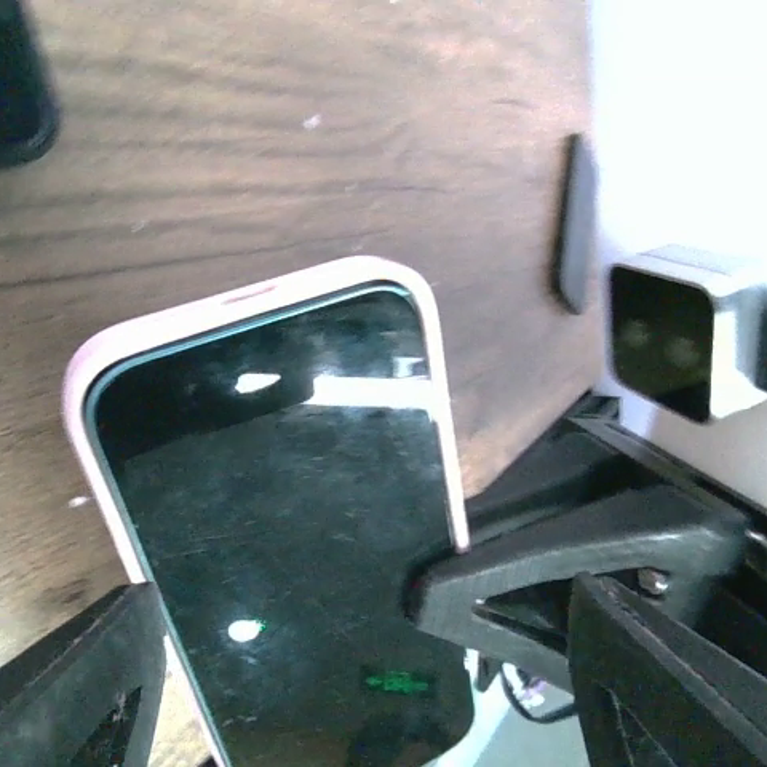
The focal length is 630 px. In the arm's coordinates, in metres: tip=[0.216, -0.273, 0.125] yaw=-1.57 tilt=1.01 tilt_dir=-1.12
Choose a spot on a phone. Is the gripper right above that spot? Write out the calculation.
Phone: at (261, 430)
Where the gripper would land: (155, 557)
Offset right in the image ≈ 0.014 m
Offset up in the image ≈ 0.025 m
Image right, in the arm's axes = (cos(yaw), sin(yaw)) = (cos(-1.57), sin(-1.57)) = (0.001, -1.000)
Image up, in the arm's axes = (-sin(yaw), cos(yaw)) = (1.000, 0.001)
Move = offset right · image right + offset up · image up = 0.014 · (0.001, -1.000) + 0.025 · (1.000, 0.001) = (0.025, -0.014) m
Goal = tip + move = (0.216, -0.273) + (0.025, -0.014) = (0.241, -0.287) m
Length of the move = √(0.025² + (-0.014)²) = 0.029 m
Lined up (within 0.02 m)? 0.029 ≥ 0.02, so no
